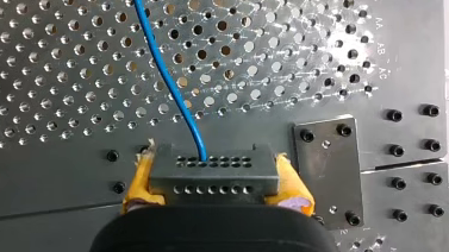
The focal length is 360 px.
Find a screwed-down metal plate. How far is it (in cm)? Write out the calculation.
Position in the image: (325, 137)
Opposite edges: (324, 121), (338, 227)
Apparent size = √((338 − 324)² + (227 − 121)²) = 107 px
Real size ≈ 9.7 cm
Depth = focal length × real size / apparent size = 360 × 9.7 / 107 = 32.6 cm
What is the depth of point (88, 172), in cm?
32.4
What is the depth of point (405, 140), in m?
0.303
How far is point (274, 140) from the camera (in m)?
0.309
